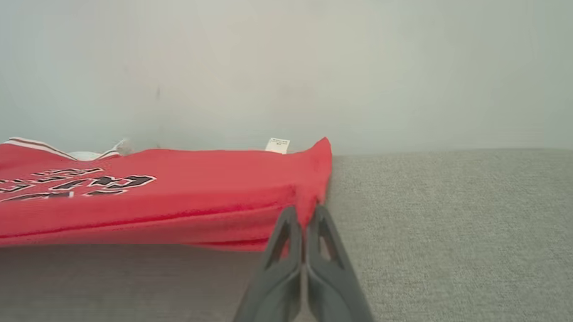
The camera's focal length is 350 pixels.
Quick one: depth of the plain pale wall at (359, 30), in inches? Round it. 17 inches.
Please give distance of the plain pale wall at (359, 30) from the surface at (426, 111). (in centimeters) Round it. 15 centimeters.
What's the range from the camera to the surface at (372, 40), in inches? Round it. 18 inches.
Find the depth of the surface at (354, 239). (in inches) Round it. 8 inches.
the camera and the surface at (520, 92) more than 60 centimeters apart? Nope.
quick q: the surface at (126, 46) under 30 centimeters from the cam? Nope.
